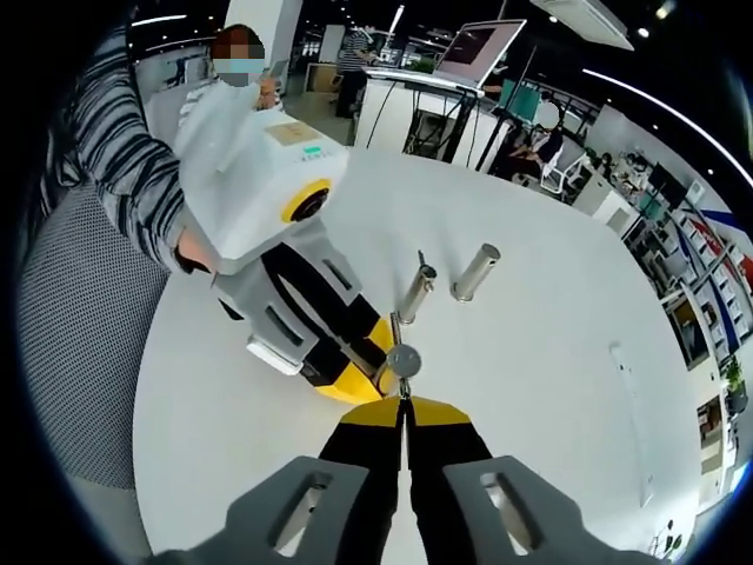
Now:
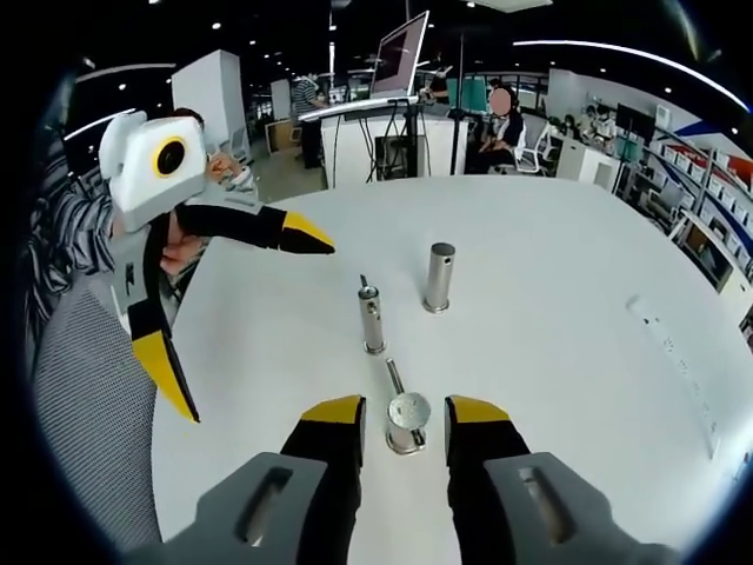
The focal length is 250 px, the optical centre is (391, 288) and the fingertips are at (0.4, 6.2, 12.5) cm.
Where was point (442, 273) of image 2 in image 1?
[482, 271]
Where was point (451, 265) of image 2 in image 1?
[492, 267]
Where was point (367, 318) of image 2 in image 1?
[417, 292]
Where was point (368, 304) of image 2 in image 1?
[427, 281]
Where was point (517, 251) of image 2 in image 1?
[534, 268]
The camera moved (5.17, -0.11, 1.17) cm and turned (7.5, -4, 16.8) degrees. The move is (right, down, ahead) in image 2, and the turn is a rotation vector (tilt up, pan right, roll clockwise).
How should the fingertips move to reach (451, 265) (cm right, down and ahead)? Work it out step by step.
Match in image 1: (492, 267)
Lens distortion: too large to triangulate
Depth by eye: about 19.7 cm
Right of the camera = (x - centre x) * depth / focal length = (451 - 391) * 19.7 / 250 = 4.7 cm
Down from the camera = (y - centre y) * depth / focal length = (265 - 288) * 19.7 / 250 = -1.8 cm
Offset = (right, down, depth) - fingertips = (4.7, -1.8, 19.7) - (0.4, 6.2, 12.5) = (4.3, -8.0, 7.2) cm
Between the fingers? no
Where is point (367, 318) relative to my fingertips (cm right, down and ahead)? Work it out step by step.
Match in image 1: (417, 292)
Lens distortion: small
Without the rotation = (417, 292) rotated by (-7.5, 4, -16.8) degrees = (440, 314)
Shift in x = 440 - 367 = 73 px
Pixels from centre = 440 - 391 = 49 px
Depth = (focal length * move right - pixels from centre * move ahead) / shift = (250 * 5.17 - 49 * 1.17) / 73 = (1292.5 - 57.33) / 73 = 1235.17 / 73 = 16.9 cm
Right of the camera = (x - centre x) * depth / focal length = (367 - 391) * 16.9 / 250 = -1.6 cm
Down from the camera = (y - centre y) * depth / focal length = (318 - 288) * 16.9 / 250 = 2.0 cm
Offset = (right, down, depth) - fingertips = (-1.6, 2.0, 16.9) - (0.4, 6.2, 12.5) = (-2.0, -4.2, 4.4) cm
Between the fingers? no
